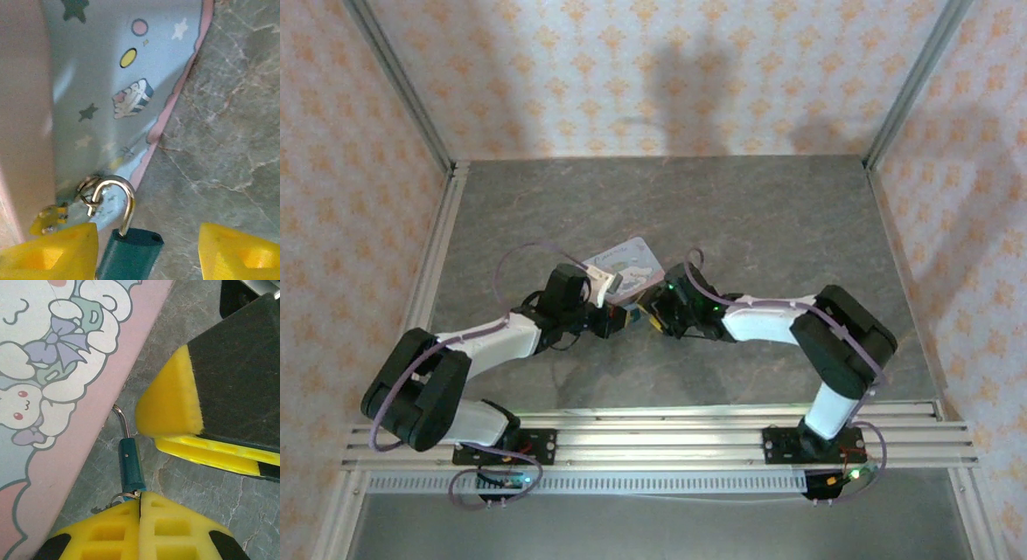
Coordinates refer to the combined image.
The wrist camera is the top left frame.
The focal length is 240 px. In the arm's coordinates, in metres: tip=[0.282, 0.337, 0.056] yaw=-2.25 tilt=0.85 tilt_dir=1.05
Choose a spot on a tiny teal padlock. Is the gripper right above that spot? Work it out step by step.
Tiny teal padlock: at (128, 258)
Where the gripper would land: (207, 189)
Offset right in the picture ≈ -0.006 m
Offset up in the picture ≈ -0.018 m
Picture right, in the arm's axes = (cos(yaw), sin(yaw)) = (cos(-2.25), sin(-2.25)) = (-0.628, -0.778)
Picture up, in the arm's axes = (-sin(yaw), cos(yaw)) = (0.778, -0.628)
Move = offset right * picture right + offset up * picture up = -0.006 * (-0.628, -0.778) + (-0.018) * (0.778, -0.628) = (-0.010, 0.016) m
Goal = tip + move = (0.282, 0.337) + (-0.010, 0.016) = (0.272, 0.353) m
Distance to move = sqrt((-0.010)^2 + 0.016^2) = 0.019 m
Lined up (within 0.02 m)? 0.019 < 0.02, so yes
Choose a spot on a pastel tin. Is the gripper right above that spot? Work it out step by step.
Pastel tin: at (109, 79)
Where the gripper would land: (207, 189)
Offset right in the picture ≈ -0.021 m
Offset up in the picture ≈ 0.056 m
Picture right, in the arm's axes = (cos(yaw), sin(yaw)) = (cos(-2.25), sin(-2.25)) = (-0.628, -0.778)
Picture up, in the arm's axes = (-sin(yaw), cos(yaw)) = (0.778, -0.628)
Move = offset right * picture right + offset up * picture up = -0.021 * (-0.628, -0.778) + 0.056 * (0.778, -0.628) = (0.057, -0.019) m
Goal = tip + move = (0.282, 0.337) + (0.057, -0.019) = (0.339, 0.318) m
Distance to move = sqrt(0.057^2 + (-0.019)^2) = 0.060 m
Lined up (within 0.02 m)? 0.060 >= 0.02, so no
